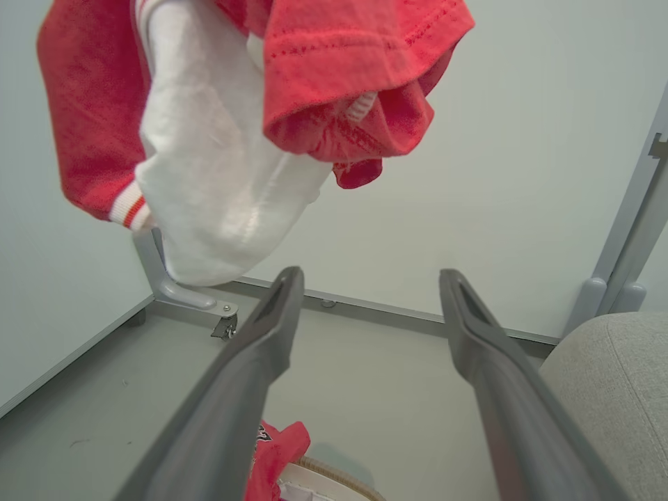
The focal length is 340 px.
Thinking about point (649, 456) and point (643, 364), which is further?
point (643, 364)

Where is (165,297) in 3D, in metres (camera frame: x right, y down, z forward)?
(-0.415, 0.117, 0.863)

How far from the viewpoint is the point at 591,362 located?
0.339m

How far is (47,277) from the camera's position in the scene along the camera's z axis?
64.1 cm

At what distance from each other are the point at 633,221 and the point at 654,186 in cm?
6.5

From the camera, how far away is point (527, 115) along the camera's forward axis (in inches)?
21.86

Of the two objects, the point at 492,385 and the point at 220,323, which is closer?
the point at 492,385

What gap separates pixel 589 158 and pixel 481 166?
0.173 metres

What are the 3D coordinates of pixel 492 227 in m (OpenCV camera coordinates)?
(0.314, -0.046, 0.652)

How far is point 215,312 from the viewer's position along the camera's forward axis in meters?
0.837

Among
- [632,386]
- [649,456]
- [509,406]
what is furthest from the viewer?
[632,386]

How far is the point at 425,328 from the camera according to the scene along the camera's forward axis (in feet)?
2.863

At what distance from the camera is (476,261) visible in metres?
0.692

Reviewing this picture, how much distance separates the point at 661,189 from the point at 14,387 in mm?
1173

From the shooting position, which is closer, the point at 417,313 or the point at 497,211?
the point at 497,211

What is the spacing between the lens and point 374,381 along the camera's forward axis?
72.5 centimetres

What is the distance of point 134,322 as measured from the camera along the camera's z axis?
2.986 ft

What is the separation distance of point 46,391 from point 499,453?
0.964 meters

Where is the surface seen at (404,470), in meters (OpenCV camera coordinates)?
(0.122, 0.381, 0.547)

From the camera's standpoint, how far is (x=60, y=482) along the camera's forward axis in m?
0.552

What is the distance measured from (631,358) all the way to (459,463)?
0.371 meters

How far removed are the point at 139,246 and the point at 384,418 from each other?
666mm

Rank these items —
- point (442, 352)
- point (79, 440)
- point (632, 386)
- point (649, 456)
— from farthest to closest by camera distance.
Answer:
point (442, 352)
point (79, 440)
point (632, 386)
point (649, 456)
